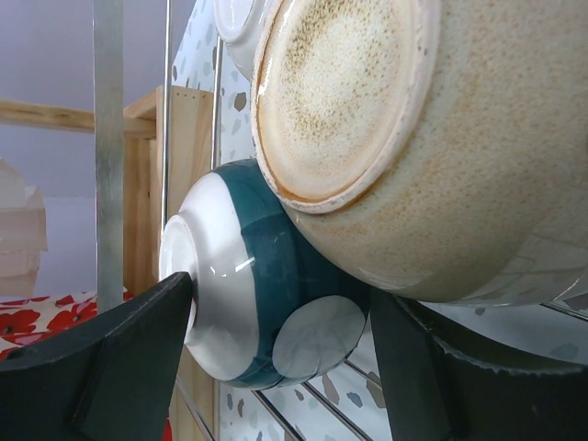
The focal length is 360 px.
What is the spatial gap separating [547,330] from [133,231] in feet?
1.623

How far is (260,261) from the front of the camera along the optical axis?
0.408 ft

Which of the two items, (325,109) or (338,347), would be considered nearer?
(325,109)

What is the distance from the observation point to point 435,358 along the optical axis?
3.07 inches

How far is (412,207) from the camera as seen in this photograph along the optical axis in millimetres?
61

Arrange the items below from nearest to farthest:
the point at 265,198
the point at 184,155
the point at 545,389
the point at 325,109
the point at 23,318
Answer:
the point at 545,389 < the point at 325,109 < the point at 265,198 < the point at 184,155 < the point at 23,318

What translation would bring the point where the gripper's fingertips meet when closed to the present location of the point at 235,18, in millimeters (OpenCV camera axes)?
(-20, -115, 9)

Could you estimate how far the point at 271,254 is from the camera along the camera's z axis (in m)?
0.125

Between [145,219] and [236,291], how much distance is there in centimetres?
42.8

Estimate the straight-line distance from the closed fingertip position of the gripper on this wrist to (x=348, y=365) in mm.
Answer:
86

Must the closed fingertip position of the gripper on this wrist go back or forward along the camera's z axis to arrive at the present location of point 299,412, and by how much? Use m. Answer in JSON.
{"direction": "forward", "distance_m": 0.097}

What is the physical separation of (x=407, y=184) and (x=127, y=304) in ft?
0.287

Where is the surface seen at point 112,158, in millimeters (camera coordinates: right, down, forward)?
(-100, -35, 190)

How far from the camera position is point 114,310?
0.330 ft

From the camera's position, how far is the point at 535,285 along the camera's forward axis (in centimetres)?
6.6

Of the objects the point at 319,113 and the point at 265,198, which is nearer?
the point at 319,113

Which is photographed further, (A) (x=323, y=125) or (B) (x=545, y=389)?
(A) (x=323, y=125)

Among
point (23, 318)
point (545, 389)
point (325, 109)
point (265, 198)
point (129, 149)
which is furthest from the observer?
point (129, 149)

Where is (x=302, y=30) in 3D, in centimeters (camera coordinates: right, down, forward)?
(0.1, -4.3, 7.9)

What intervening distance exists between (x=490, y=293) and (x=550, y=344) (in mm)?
78

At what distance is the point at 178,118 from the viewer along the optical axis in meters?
0.301

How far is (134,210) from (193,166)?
231mm

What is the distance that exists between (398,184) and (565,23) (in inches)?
1.21

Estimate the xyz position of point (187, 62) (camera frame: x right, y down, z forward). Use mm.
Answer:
(-121, -174, 385)

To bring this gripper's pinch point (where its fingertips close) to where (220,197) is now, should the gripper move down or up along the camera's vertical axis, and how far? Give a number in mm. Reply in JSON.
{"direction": "up", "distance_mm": 35}

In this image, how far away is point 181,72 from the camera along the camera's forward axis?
402mm

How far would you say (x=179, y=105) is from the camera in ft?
0.987
